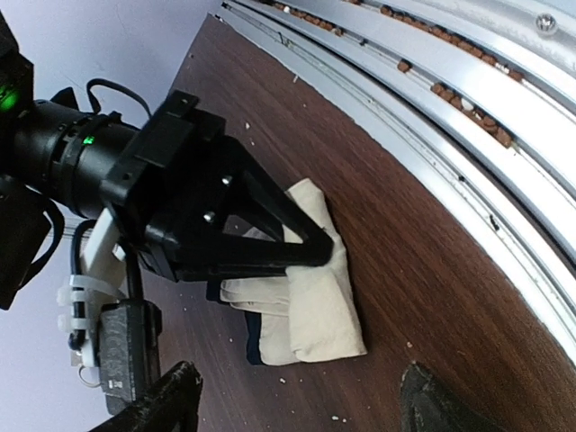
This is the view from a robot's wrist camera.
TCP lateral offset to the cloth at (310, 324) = right: 0.006 m
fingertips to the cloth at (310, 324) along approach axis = 0.047 m
